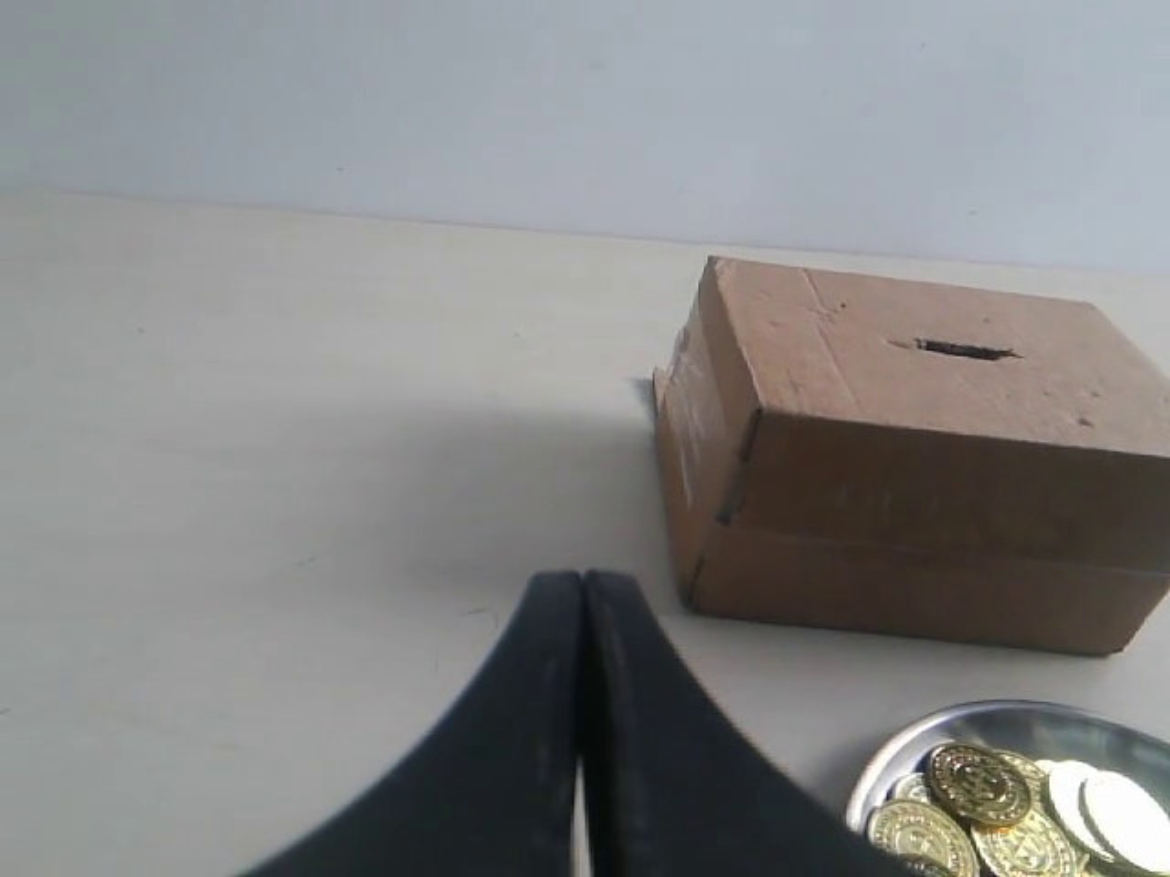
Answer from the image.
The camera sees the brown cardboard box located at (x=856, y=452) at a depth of 32.6 cm.
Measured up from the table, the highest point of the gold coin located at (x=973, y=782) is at 1.7 cm.
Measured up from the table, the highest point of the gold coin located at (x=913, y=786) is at 1.6 cm.
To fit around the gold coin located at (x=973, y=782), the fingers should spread 3.7 cm.
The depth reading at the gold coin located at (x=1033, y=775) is 32.2 cm.
